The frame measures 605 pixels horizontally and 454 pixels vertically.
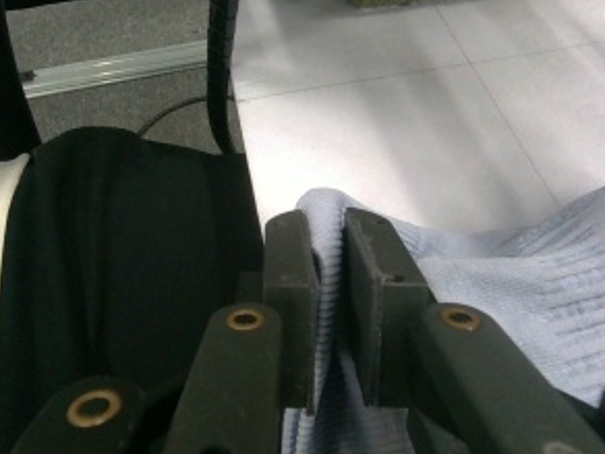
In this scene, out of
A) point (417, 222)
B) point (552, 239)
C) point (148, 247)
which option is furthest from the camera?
point (148, 247)

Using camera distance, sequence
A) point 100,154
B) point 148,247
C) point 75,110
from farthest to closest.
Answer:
1. point 75,110
2. point 100,154
3. point 148,247

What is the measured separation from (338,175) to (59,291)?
0.460 feet

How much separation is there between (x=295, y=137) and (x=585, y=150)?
11.4cm

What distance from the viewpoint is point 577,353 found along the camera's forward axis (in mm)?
98

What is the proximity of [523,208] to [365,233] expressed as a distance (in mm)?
99

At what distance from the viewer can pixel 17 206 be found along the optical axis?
0.736 feet

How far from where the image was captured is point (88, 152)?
0.256 m

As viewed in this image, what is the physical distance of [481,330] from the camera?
0.217 feet

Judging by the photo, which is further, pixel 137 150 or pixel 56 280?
pixel 137 150

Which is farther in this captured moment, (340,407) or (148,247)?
(148,247)

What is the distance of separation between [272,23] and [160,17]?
1.211m

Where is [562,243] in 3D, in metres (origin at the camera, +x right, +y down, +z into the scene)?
(0.064, 0.004, 0.114)

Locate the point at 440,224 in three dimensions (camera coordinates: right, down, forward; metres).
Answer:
(0.049, -0.001, 0.164)

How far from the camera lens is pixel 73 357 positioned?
196 mm

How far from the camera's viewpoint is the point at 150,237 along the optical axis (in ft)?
0.755

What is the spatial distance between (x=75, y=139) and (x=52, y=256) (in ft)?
0.278

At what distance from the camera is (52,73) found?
1128mm

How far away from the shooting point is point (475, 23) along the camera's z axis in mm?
217

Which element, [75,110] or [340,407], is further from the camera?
[75,110]

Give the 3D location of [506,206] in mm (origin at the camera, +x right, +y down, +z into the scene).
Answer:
(75, -8, 168)

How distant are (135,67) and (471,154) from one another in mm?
1153

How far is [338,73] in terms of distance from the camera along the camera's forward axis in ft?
0.659
